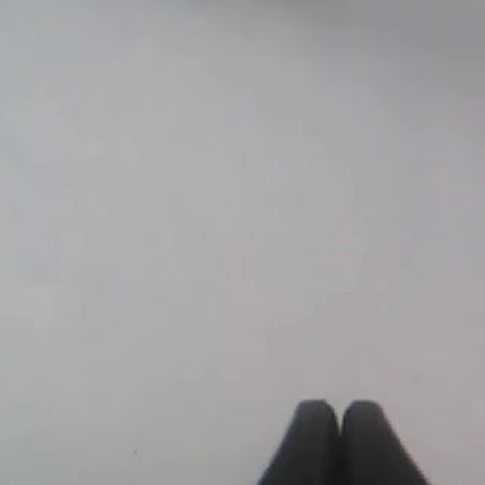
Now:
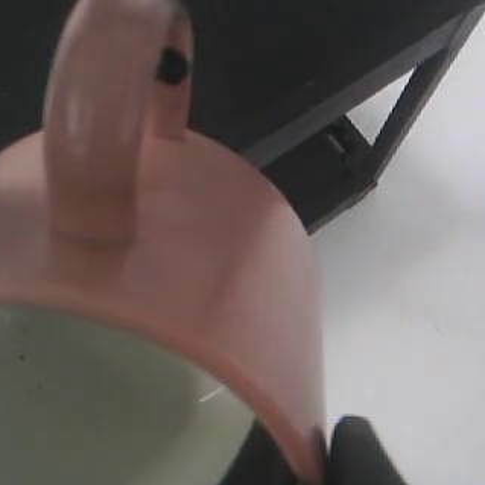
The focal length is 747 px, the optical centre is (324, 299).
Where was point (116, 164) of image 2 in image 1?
out of view
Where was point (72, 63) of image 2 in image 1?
moved
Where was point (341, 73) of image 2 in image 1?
out of view
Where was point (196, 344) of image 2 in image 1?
moved
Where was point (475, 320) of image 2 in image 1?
out of view
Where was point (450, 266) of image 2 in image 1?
out of view
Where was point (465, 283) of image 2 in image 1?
out of view
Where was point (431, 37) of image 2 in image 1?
out of view
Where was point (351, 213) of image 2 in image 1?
out of view
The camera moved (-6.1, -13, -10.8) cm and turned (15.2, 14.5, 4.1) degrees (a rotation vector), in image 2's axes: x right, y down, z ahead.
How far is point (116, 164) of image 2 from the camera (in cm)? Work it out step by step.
Match in image 1: out of view, so can't triangulate
Depth ≈ 9.0 cm
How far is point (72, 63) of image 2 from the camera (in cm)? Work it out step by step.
Match in image 1: it moved, so can't triangulate
Depth ≈ 8.6 cm
